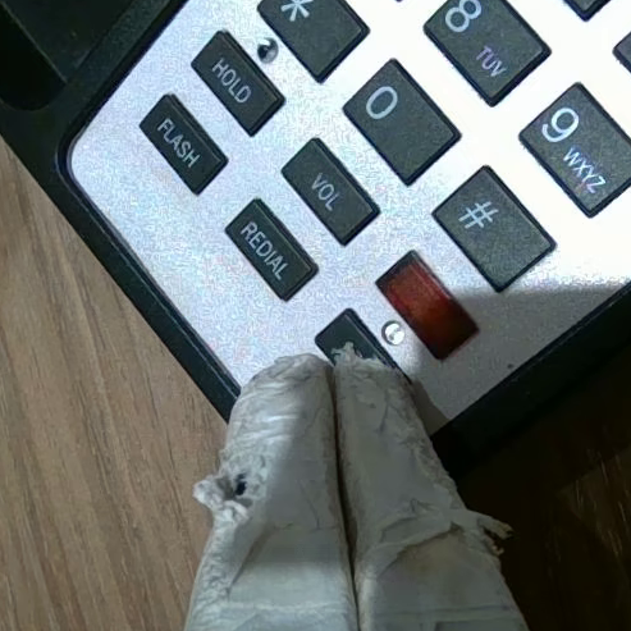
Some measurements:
[INFO] the keys @ (407, 109) longest dimension: 0.6 in.
[INFO] the keys @ (407, 109) depth: 4.5 in.
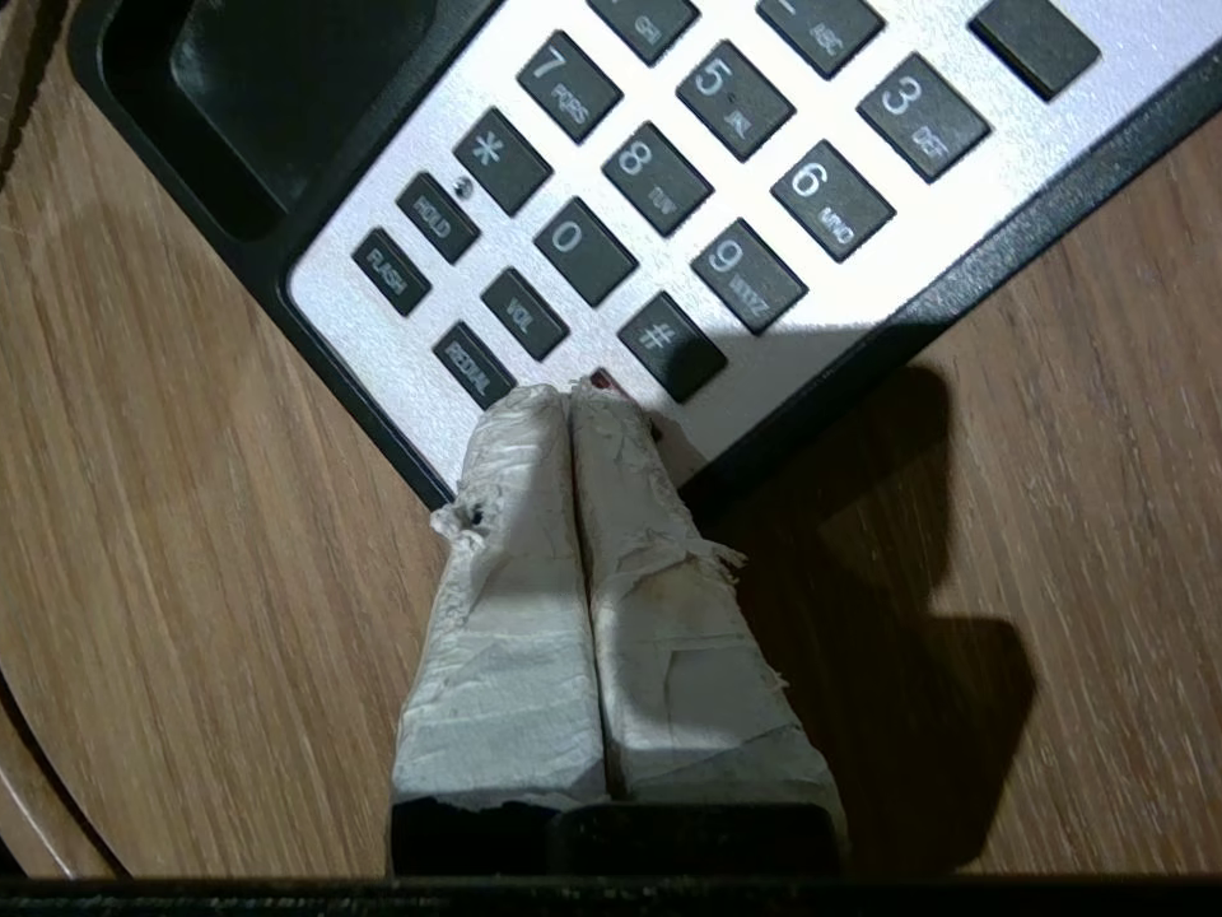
[INFO] the keys @ (657, 177) depth: 4.8 in.
